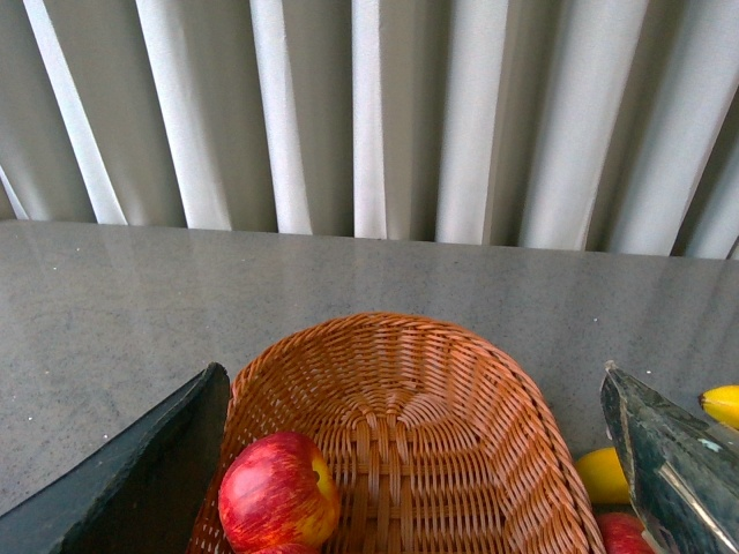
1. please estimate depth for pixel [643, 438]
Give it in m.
0.084
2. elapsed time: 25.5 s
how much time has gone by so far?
25.5 seconds have gone by.
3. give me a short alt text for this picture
a gripper's view of a wicker basket and some fruit on a grey table in front of pale curtains.
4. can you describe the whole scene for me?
a brown wicker basket with red and yellow fruit in it sits on a speckled grey surface, between two dark gripper fingers. more red and yellow fruit is partly visible on the right, behind and beside the gripper finger. pale curtains hang across the background.
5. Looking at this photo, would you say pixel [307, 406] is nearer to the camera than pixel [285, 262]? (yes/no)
Yes.
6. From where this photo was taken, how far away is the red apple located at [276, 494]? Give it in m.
0.248
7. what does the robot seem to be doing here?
moving fruit into or out of a basket
